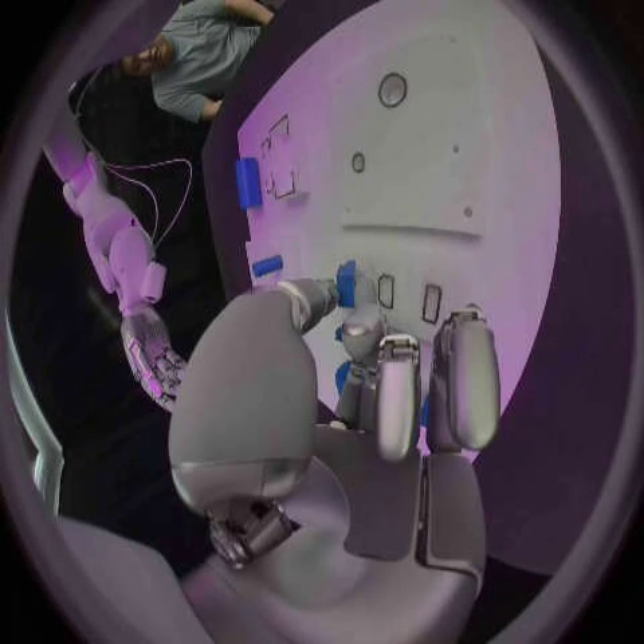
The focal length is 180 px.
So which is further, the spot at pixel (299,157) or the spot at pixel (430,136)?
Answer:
The spot at pixel (299,157).
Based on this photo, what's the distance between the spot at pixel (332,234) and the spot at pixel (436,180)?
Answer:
10.2 cm.
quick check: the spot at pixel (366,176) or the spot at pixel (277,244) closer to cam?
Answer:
The spot at pixel (366,176).
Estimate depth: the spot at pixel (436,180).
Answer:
8.4 cm.
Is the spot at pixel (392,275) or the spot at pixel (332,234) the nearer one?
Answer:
The spot at pixel (392,275).
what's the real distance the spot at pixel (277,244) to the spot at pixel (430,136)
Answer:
20.4 cm.
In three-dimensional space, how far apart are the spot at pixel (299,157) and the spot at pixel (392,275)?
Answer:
12.8 cm.
